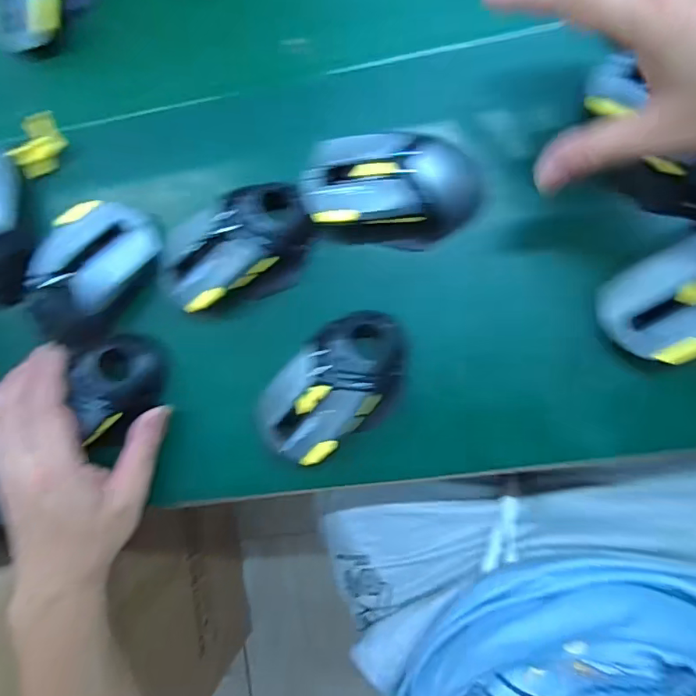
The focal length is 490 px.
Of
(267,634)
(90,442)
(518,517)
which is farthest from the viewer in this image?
(267,634)

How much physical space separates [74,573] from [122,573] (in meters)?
0.514

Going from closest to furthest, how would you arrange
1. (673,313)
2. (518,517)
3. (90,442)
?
(673,313) → (90,442) → (518,517)

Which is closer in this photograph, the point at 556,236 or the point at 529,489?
the point at 556,236

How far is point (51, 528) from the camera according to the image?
0.325 m

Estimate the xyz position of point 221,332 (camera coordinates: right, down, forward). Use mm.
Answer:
(-95, -12, 367)

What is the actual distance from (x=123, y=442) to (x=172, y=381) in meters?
0.054

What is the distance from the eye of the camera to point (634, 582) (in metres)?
0.394

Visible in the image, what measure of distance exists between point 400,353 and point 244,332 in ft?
0.385

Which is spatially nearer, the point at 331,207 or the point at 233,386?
the point at 331,207

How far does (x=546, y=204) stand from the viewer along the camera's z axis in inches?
12.80

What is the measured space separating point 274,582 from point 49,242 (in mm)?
970

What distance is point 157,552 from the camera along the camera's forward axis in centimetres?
82.2

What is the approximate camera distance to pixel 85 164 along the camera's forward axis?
1.289ft

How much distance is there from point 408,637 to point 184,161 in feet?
1.580

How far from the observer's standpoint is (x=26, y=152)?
361 mm

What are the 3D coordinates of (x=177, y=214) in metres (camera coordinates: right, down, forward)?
(-0.128, -0.101, 0.366)

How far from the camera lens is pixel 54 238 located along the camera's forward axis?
13.47 inches

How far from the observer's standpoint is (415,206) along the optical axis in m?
0.312

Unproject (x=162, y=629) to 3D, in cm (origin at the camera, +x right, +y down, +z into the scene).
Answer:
(-30.5, 46.1, 82.5)

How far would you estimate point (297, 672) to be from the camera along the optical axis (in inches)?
43.70

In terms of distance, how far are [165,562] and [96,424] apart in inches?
23.18

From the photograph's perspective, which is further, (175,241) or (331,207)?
(175,241)
